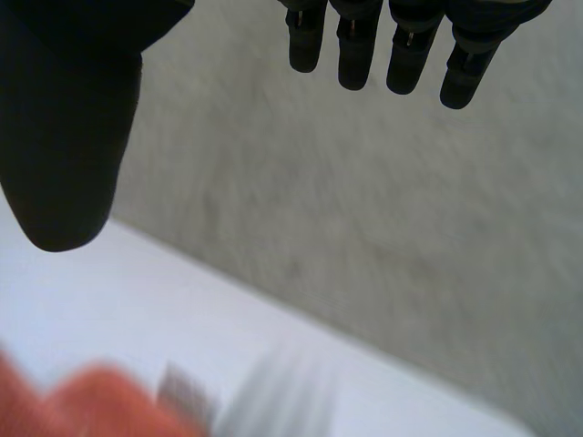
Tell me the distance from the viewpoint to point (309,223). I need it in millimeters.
609 millimeters.
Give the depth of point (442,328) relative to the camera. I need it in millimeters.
573 millimeters.
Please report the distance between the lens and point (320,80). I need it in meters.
0.576 meters.
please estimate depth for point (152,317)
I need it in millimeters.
472 millimeters.
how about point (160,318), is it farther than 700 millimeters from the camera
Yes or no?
No.
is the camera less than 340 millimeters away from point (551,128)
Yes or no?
No.
